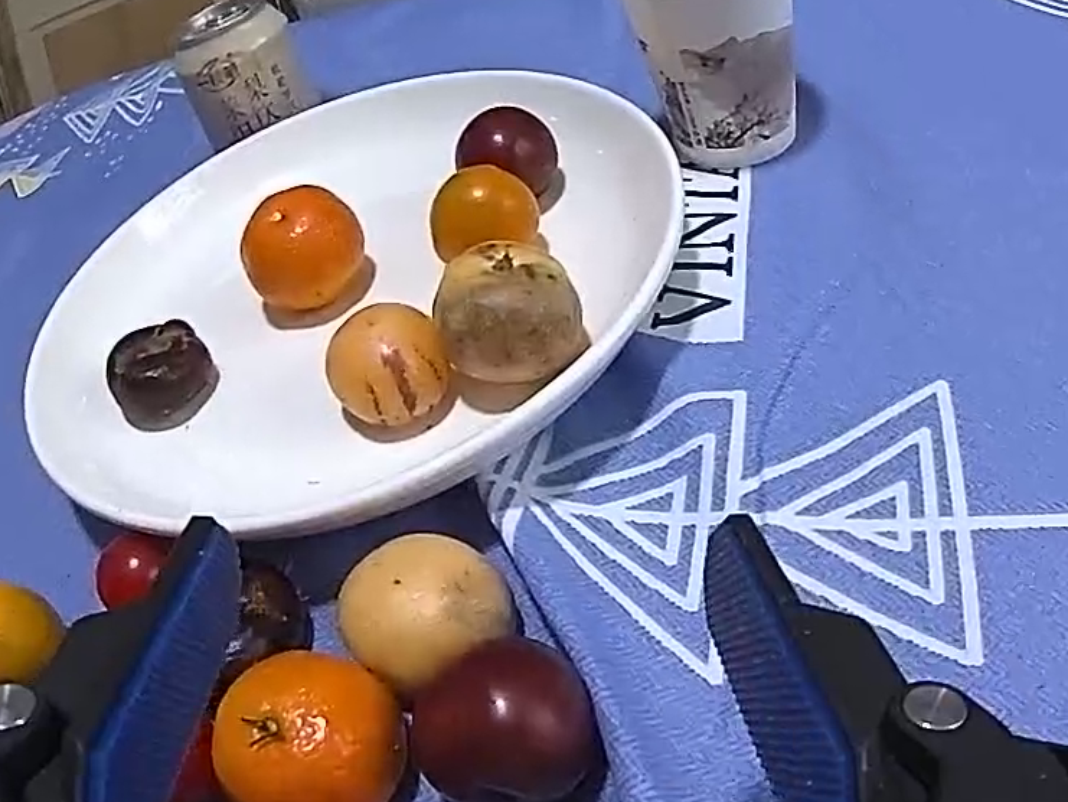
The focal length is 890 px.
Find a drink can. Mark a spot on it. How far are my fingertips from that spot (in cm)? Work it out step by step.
Where the fingertips would meet: at (484, 549), depth ≈ 12.9 cm
Drink can: at (244, 75), depth ≈ 41.7 cm
Ahead = object depth - fingertip depth = 41.7 - 12.9 = 28.8 cm
Right of the fingertips ≈ -11.6 cm
Down from the fingertips ≈ -14.9 cm
Total distance = sqrt(ahead^2 + right^2 + down^2) = sqrt(28.8^2 + (-11.6)^2 + (-14.9)^2) = 34.4 cm
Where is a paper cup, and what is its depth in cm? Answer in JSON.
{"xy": [712, 65], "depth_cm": 31.1}
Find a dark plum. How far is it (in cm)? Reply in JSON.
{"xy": [508, 721], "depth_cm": 16.3}
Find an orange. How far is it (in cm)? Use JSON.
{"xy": [309, 743], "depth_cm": 16.9}
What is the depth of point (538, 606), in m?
0.213
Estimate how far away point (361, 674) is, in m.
0.185
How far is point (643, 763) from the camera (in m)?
0.165
